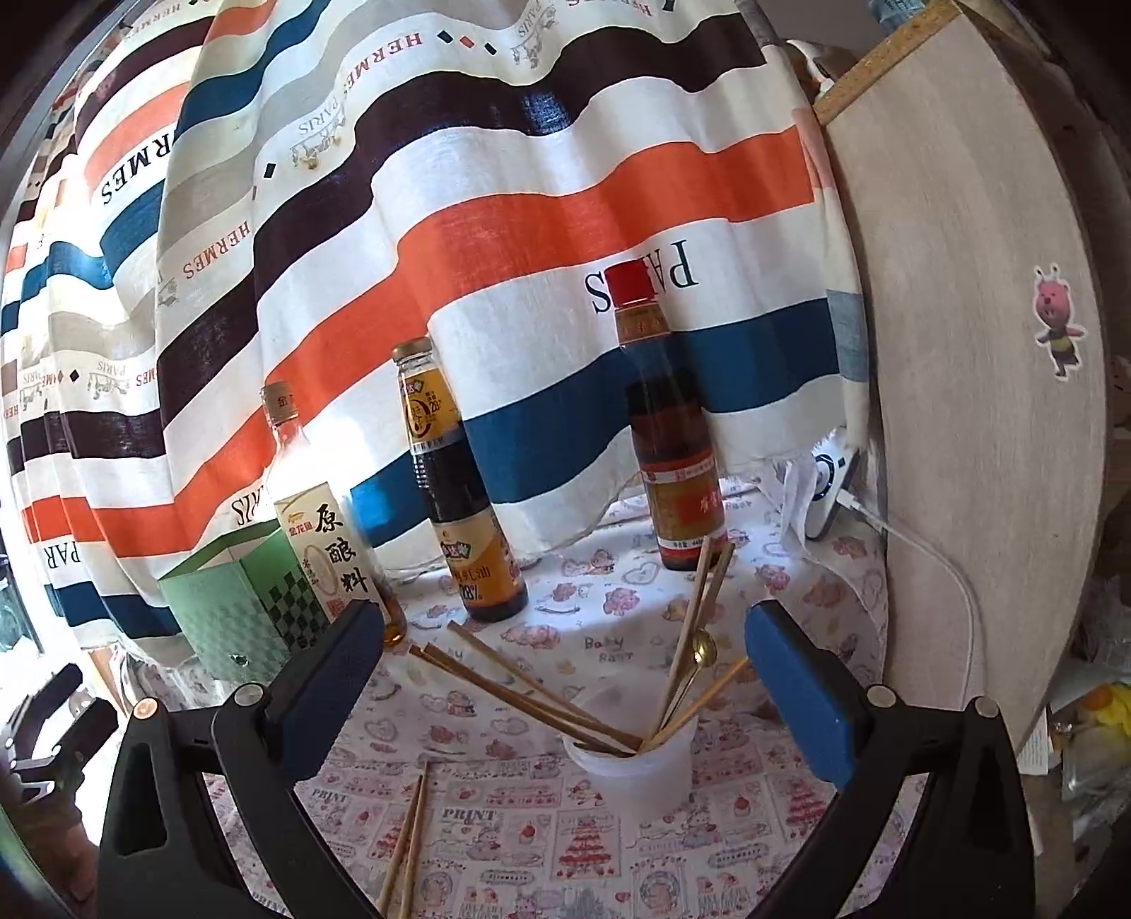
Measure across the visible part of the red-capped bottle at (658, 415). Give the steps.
Real span ≈ 5.7 cm
Endpoints: (630, 422), (701, 405)
Span in pixels = √((701 − 630)² + (422 − 405)²) = 73 px
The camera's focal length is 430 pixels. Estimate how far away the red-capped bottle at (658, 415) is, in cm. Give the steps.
Distance = focal length × real span / span in pixels = 430 × 5.7 / 73 = 33.6 cm
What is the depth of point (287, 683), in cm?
6.7
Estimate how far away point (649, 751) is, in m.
0.23
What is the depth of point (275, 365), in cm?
32.4
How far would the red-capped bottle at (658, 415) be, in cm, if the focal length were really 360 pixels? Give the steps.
Distance = focal length × real span / span in pixels = 360 × 5.7 / 73 = 28.1 cm
